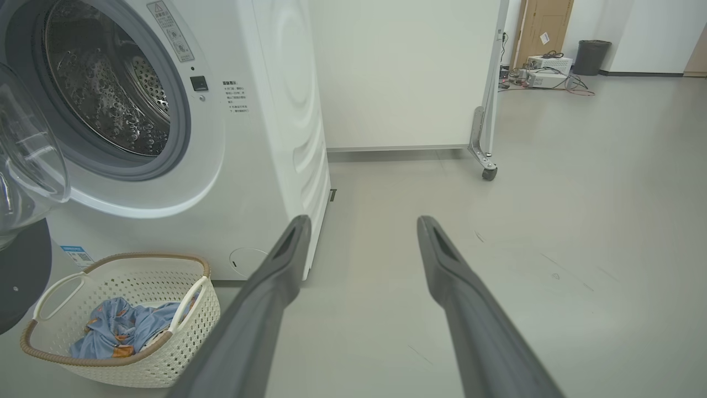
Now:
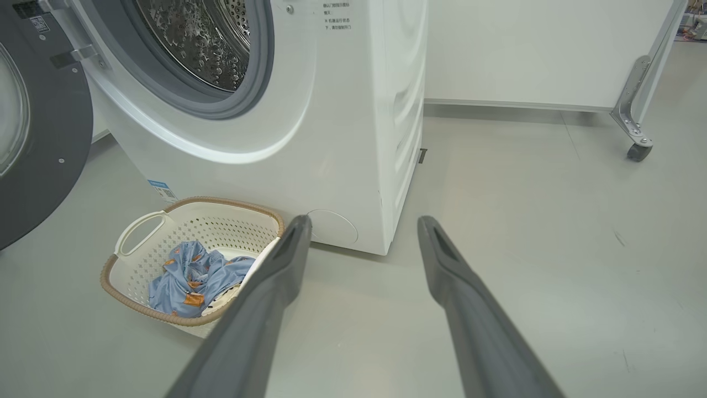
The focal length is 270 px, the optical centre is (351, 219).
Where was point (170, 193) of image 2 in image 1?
[86, 256]
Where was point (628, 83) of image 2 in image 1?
[474, 126]
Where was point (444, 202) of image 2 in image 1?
[353, 229]
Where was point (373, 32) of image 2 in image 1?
[265, 113]
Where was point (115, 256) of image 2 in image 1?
[34, 321]
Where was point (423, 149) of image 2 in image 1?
[333, 189]
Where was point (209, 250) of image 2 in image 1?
[132, 305]
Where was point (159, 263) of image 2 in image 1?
[80, 325]
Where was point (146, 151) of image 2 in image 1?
[61, 215]
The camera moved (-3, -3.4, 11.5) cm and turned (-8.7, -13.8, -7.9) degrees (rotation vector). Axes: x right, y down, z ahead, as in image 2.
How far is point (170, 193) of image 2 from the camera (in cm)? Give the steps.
Same point in image 1: (86, 256)
Lens distortion: too large to triangulate
Depth by eye ≈ 65.1 cm
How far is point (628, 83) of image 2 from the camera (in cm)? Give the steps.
Same point in image 1: (474, 126)
Lens distortion: too large to triangulate
Depth by eye ≈ 73.5 cm
